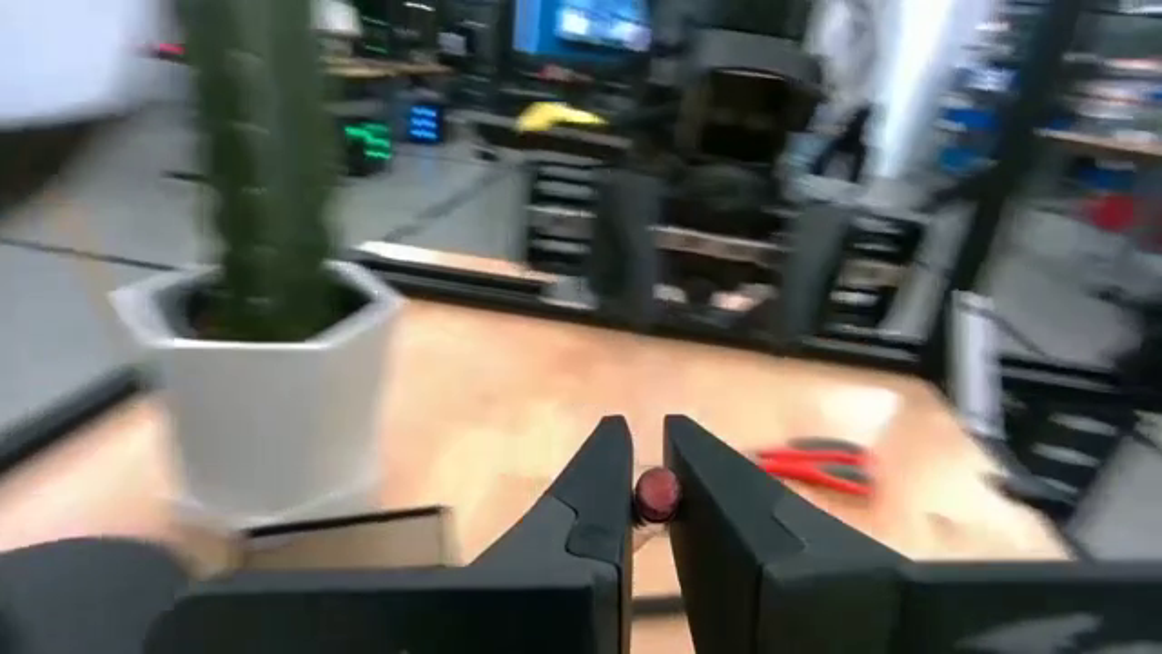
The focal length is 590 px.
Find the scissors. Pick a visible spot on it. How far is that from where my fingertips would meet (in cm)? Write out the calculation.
Where the fingertips would meet: at (640, 436), depth ~ 11.0 cm
Scissors: at (821, 462), depth ~ 47.4 cm
Forward = object depth - fingertip depth = 47.4 - 11.0 = 36.4 cm
Right of the fingertips ~ 18.1 cm
Down from the fingertips ~ 8.5 cm
Total distance = sqrt(forward**2 + right**2 + down**2) = sqrt(36.4**2 + 18.1**2 + 8.5**2) = 41.5 cm
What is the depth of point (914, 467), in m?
0.498
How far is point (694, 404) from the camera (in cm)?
55.6
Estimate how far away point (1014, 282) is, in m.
3.909
